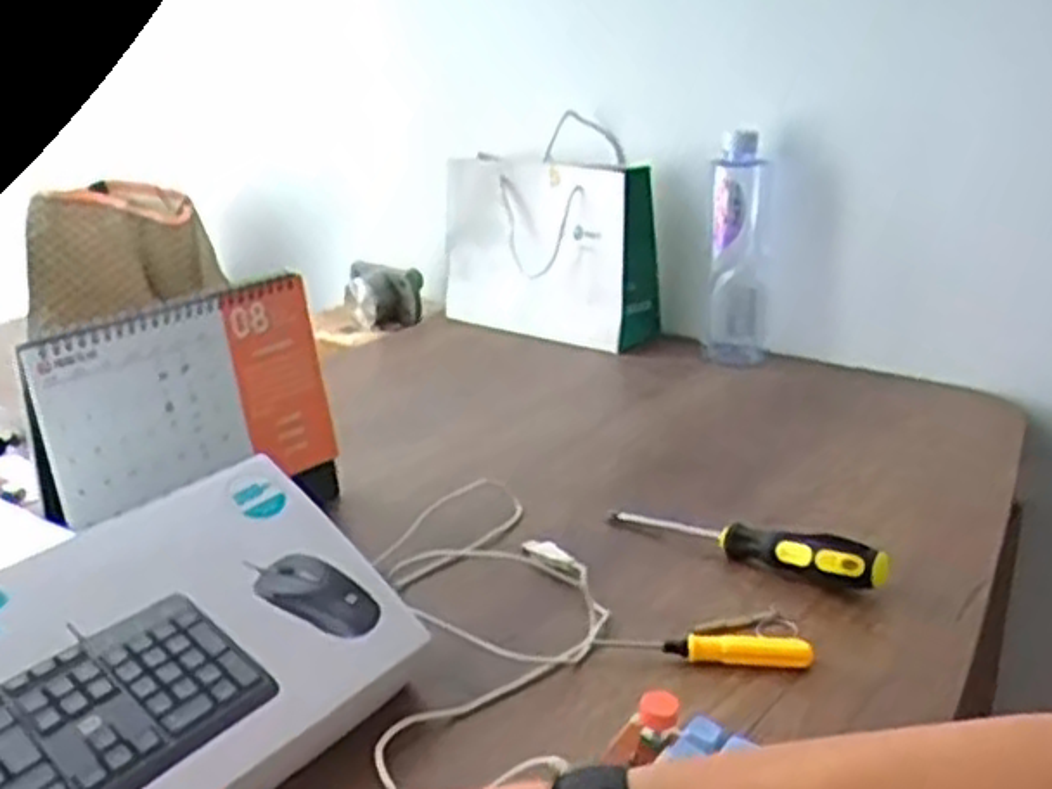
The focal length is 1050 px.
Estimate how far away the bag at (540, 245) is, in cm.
122.2
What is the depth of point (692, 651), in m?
0.60
